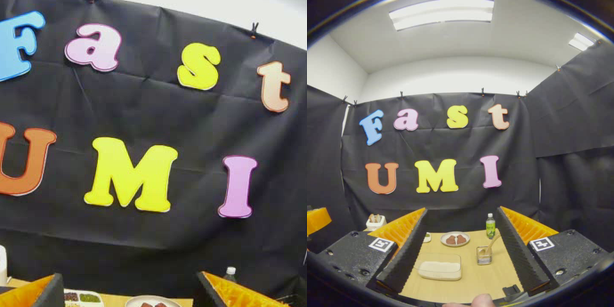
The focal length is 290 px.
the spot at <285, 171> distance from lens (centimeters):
114.3
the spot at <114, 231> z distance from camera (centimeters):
102.9
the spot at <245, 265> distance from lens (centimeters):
107.1
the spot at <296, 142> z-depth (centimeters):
116.2
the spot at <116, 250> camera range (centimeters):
102.2
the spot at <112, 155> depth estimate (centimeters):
105.8
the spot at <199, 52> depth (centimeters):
114.0
